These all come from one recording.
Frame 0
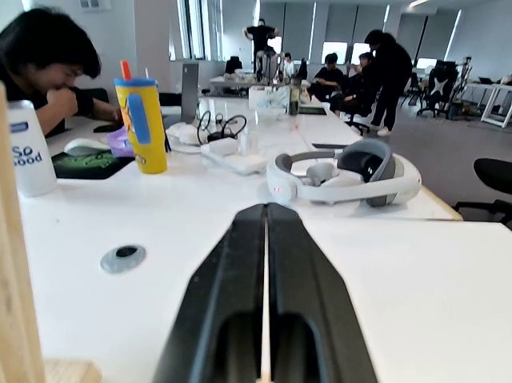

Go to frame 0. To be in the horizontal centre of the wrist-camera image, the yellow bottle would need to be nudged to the right.
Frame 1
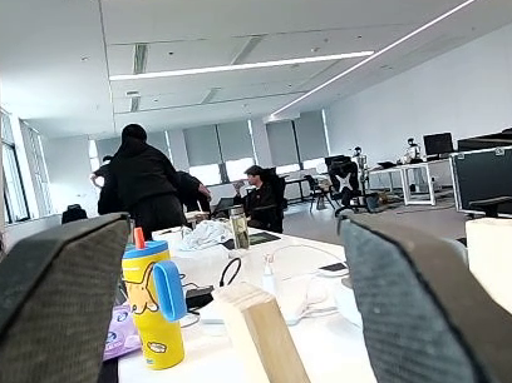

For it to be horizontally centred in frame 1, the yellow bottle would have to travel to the right.
